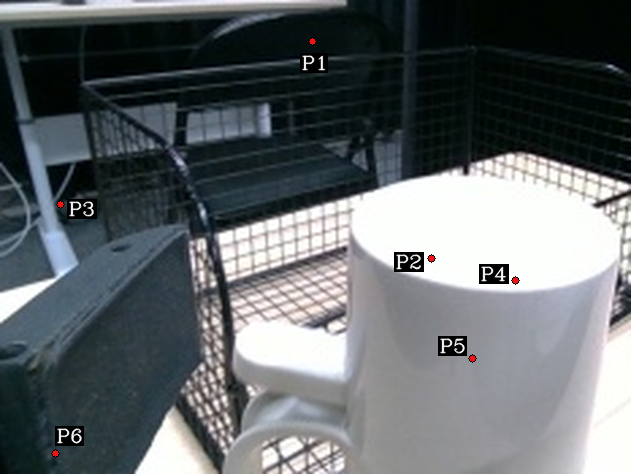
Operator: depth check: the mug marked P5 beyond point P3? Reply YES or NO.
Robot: NO
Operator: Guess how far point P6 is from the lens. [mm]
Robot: approximately 65 mm
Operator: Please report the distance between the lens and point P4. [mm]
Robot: approximately 98 mm
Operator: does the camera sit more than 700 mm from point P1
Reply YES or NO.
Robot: YES
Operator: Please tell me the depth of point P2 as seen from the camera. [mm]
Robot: approximately 105 mm
